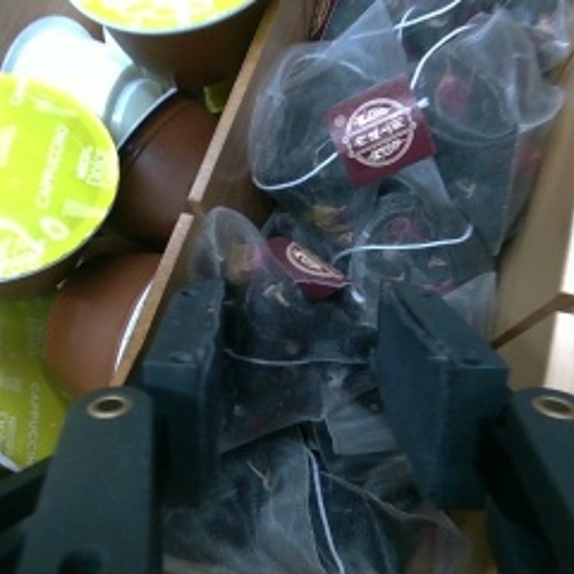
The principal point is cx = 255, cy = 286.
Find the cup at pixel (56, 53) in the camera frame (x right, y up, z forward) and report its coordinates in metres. (-0.055, 0.064, 0.143)
